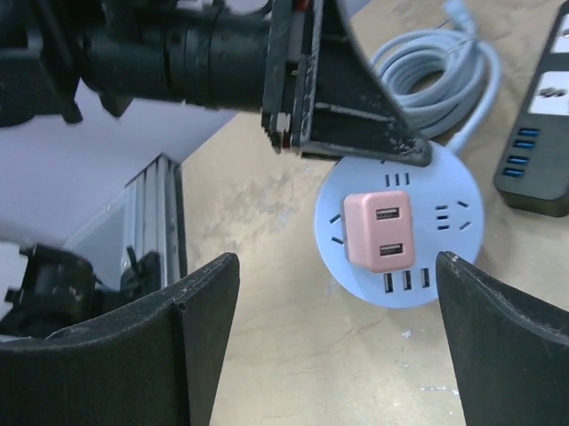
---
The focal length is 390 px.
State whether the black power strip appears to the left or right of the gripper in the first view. Right
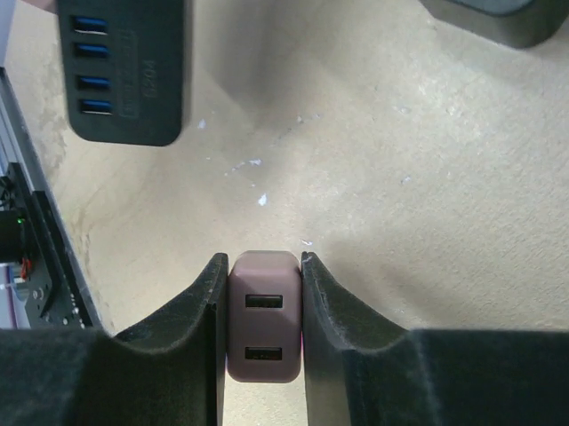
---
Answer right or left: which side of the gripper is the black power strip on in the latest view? Left
